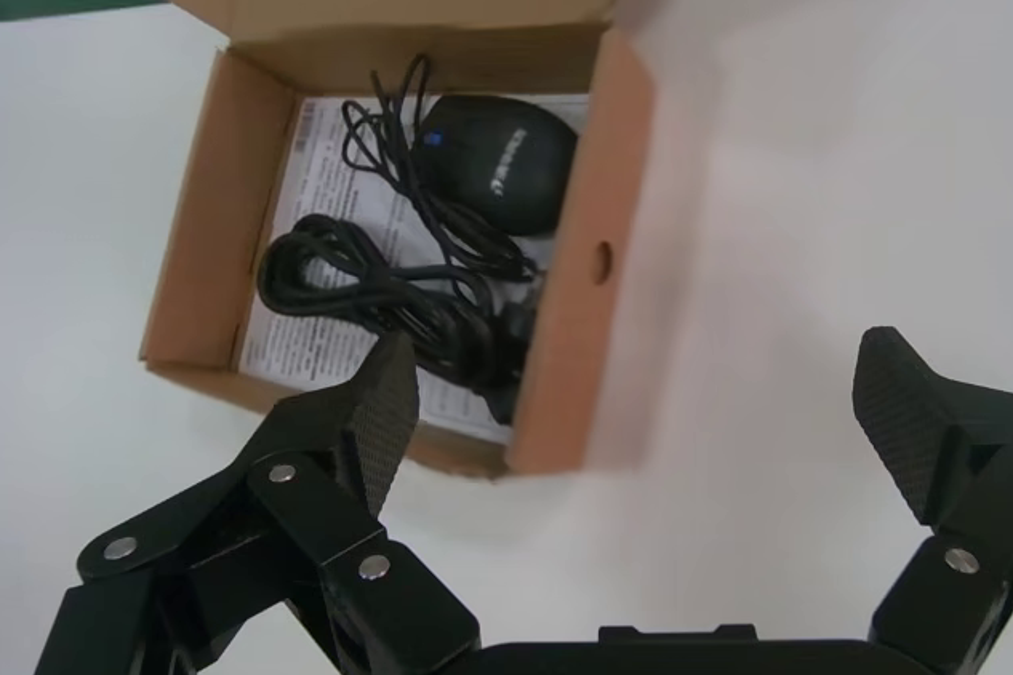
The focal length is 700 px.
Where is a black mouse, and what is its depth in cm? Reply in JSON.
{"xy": [492, 143], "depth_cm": 30.9}
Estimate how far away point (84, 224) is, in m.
0.485
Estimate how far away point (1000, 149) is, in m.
0.258
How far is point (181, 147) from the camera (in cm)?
45.2
